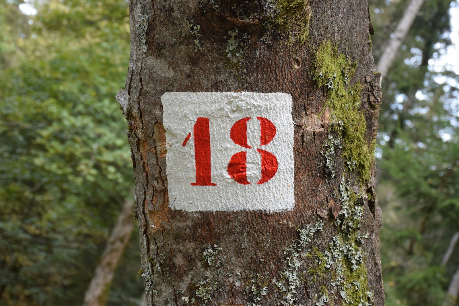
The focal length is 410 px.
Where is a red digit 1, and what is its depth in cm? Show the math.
Pixel: (201, 152)
Edge pixels: (199, 117), (203, 185)
Apparent span = sqrt((203 - 199)^2 + (185 - 117)^2) = 68 px
Actual span: about 7.3 cm
Distance = focal length * actual span / apparent span = 410 * 7.3 / 68 = 44.0 cm
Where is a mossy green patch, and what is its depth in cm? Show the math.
Pixel: (344, 107)
Edge pixels: (325, 43), (366, 182)
Apparent span = sqrt((366 - 325)^2 + (182 - 43)^2) = 145 px
Actual span: about 16.9 cm
Distance = focal length * actual span / apparent span = 410 * 16.9 / 145 = 47.8 cm
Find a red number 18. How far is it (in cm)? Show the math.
Pixel: (237, 157)
Edge pixels: (183, 145), (275, 155)
Apparent span = sqrt((275 - 183)^2 + (155 - 145)^2) = 93 px
Actual span: about 9.9 cm
Distance = focal length * actual span / apparent span = 410 * 9.9 / 93 = 43.6 cm
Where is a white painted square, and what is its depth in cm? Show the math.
Pixel: (226, 148)
Edge pixels: (163, 122), (292, 178)
Apparent span = sqrt((292 - 163)^2 + (178 - 122)^2) = 141 px
Actual span: about 15.1 cm
Distance = focal length * actual span / apparent span = 410 * 15.1 / 141 = 43.9 cm
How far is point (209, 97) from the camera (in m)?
0.440
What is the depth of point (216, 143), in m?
0.443
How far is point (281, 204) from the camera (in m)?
0.443
